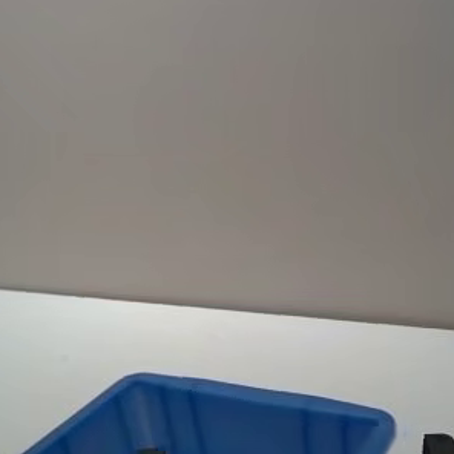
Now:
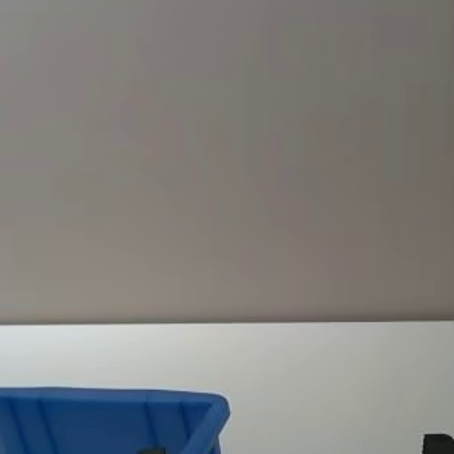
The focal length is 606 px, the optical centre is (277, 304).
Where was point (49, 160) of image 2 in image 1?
[206, 143]
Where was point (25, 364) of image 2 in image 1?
[167, 347]
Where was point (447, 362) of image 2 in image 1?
out of view
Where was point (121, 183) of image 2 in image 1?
[276, 170]
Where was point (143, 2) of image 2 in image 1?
out of view
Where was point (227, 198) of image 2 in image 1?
[387, 192]
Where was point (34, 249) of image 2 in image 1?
[182, 232]
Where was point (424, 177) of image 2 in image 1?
out of view
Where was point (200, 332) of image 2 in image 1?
[344, 331]
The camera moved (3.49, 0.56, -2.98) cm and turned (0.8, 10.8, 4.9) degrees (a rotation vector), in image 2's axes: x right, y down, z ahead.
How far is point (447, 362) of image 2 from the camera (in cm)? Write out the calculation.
In image 1: out of view, so can't triangulate
Depth ≈ 49.9 cm
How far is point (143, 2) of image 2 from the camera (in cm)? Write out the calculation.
In image 1: out of view, so can't triangulate
Depth ≈ 52.6 cm
